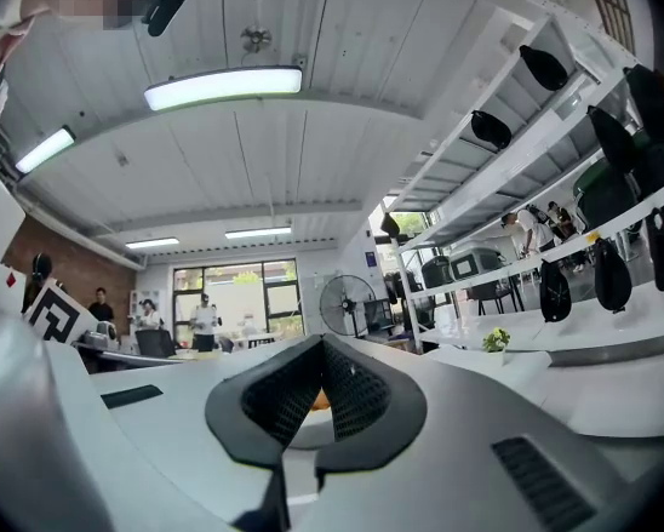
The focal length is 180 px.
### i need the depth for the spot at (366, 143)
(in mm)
Roughly 2018 millimetres

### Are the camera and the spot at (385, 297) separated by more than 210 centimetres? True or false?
True

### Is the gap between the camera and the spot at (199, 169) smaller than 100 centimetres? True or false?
False

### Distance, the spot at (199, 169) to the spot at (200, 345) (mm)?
Roughly 2890 millimetres

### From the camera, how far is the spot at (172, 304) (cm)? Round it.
Roughly 389 centimetres

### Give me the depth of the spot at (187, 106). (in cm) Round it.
Roughly 92 centimetres

